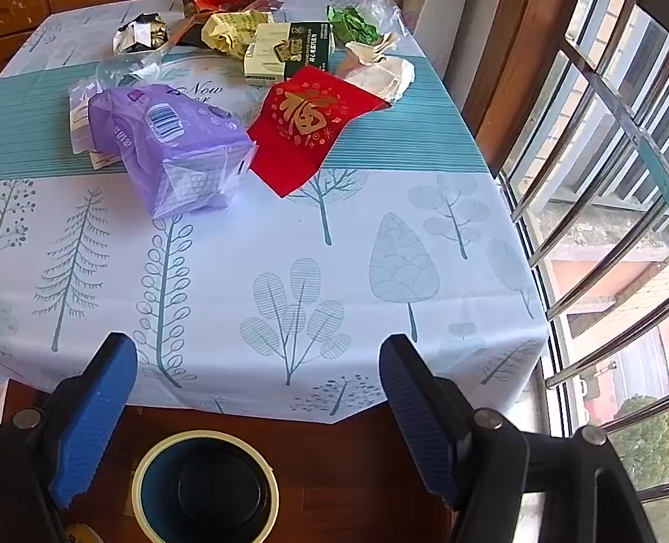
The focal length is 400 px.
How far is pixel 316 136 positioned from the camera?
34.3 cm

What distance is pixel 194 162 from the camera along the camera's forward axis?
11.02 inches

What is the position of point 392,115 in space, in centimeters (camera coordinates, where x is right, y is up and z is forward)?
(6.8, 16.7, 40.8)

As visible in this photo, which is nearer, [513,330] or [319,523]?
[513,330]

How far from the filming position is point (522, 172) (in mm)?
799

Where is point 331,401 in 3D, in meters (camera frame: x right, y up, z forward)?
(0.001, -0.109, 0.323)

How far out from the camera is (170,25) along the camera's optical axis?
1.580 feet

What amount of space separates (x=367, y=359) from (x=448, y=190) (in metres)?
0.182

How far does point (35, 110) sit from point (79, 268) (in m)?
0.273

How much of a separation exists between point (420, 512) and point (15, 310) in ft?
2.892

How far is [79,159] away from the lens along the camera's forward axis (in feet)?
1.077

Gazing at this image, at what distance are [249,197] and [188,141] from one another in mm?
73

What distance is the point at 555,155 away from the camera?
0.604m

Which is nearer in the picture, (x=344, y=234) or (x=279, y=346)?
(x=279, y=346)

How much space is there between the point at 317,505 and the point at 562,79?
97.3cm

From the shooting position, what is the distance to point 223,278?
286 mm

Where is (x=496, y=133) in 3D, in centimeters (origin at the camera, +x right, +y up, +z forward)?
(34.3, 26.7, 73.3)

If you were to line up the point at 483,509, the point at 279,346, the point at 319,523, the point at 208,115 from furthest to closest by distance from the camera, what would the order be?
the point at 319,523, the point at 208,115, the point at 279,346, the point at 483,509

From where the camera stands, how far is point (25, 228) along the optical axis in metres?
0.280

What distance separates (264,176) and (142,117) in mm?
119

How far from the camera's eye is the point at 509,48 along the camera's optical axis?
57.3 centimetres

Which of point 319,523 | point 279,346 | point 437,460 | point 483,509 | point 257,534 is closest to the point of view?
point 483,509

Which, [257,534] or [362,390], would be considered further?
[257,534]
